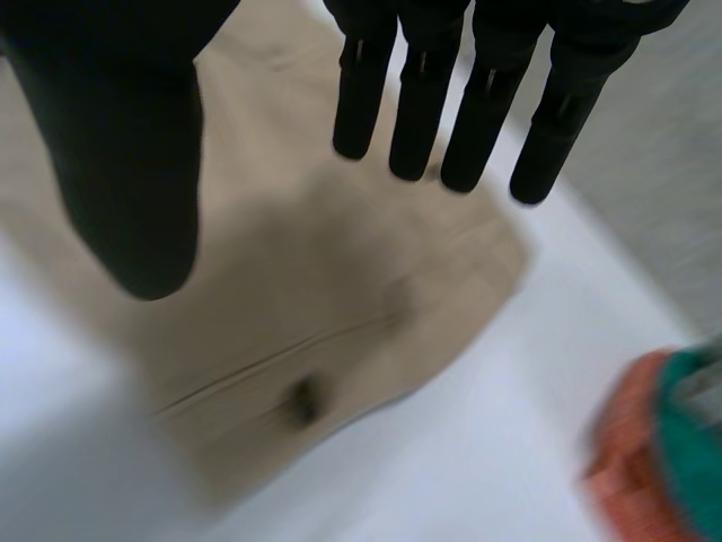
Let me know the depth of the dark button at (x=304, y=401). Reply in plain English. The camera is 23.7 cm from the dark button at (x=304, y=401).
How far off is the tan cloth at (x=339, y=306) from whoever took this picture? Reply in plain English. Estimated at 28.8 cm.
The surface at (x=34, y=270) and the surface at (x=275, y=305): how much farther off is the second one? Reply in plain English. The surface at (x=275, y=305) is 6.2 cm farther back.
Between the surface at (x=408, y=273) and the tan cloth at (x=339, y=306), what's the distance? Reply in plain English. I'd say 8.0 cm.
